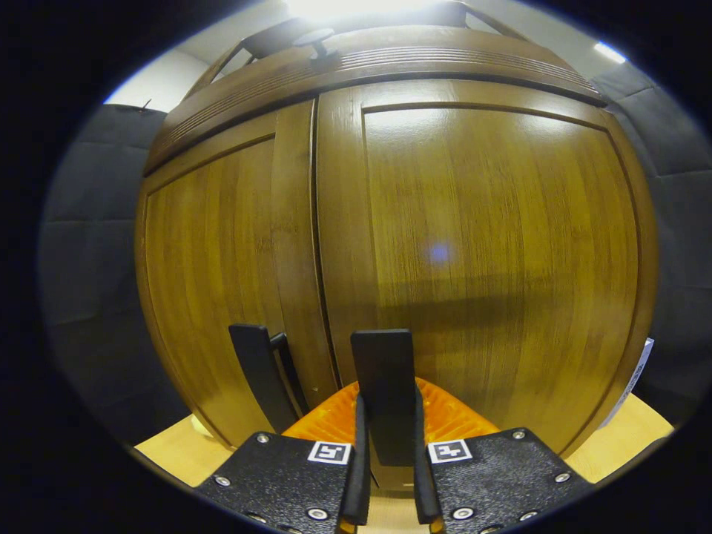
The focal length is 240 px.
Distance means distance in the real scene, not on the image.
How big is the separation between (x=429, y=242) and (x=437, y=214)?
0.02 m

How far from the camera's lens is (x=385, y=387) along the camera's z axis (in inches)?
4.09

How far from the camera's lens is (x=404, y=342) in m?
0.10

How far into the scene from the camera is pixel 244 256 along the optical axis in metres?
0.16

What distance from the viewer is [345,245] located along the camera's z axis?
0.14 metres

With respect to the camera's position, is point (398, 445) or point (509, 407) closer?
point (398, 445)

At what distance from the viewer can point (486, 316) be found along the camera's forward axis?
0.404ft

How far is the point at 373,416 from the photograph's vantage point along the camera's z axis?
10.5 centimetres

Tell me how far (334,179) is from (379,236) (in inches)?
1.94

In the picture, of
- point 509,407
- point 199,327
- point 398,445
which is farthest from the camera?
point 199,327

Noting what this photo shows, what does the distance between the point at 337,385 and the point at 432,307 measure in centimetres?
9.0

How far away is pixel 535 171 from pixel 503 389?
171mm

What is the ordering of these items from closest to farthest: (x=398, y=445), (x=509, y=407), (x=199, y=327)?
(x=398, y=445), (x=509, y=407), (x=199, y=327)

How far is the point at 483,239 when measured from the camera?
0.12m

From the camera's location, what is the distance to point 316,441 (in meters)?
0.07

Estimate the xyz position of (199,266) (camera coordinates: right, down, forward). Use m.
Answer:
(-0.137, -0.001, 0.174)

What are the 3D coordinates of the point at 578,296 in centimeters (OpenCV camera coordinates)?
(14.4, 2.1, 10.4)

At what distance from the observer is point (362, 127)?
0.13 m

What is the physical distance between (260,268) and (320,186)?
7.4cm

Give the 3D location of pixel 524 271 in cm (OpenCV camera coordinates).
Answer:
(9.9, 0.3, 11.5)

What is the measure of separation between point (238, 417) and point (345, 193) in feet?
0.88

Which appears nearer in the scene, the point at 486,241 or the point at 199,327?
the point at 486,241
